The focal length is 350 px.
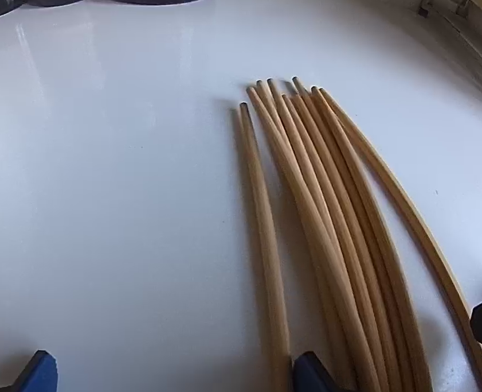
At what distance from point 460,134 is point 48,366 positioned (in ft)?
0.960

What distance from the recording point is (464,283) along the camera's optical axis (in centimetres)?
15.5

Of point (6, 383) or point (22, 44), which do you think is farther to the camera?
point (22, 44)

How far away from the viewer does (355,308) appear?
126 mm

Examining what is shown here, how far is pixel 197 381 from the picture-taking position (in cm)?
10.8

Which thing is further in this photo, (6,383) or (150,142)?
(150,142)

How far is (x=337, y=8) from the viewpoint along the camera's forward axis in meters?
0.318

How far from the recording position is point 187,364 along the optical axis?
0.364 ft

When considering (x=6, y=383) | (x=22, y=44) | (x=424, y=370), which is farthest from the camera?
(x=22, y=44)

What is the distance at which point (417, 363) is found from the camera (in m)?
0.118

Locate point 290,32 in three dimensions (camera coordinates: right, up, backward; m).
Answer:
(0.044, 0.131, -0.259)

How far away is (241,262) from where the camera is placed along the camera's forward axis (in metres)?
0.138

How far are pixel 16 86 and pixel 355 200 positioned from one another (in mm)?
207

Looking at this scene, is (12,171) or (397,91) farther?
(397,91)

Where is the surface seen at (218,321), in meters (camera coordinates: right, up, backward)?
(-0.007, -0.045, -0.122)

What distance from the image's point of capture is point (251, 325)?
0.123 m

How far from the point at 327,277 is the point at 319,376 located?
0.046 metres

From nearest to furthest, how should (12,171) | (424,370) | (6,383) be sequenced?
(6,383), (424,370), (12,171)

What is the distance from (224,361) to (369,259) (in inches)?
2.97

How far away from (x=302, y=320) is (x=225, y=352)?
33 mm

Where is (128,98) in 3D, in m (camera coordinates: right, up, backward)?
(-0.060, 0.056, -0.184)

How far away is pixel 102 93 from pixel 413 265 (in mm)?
187

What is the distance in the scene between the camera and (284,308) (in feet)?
0.420
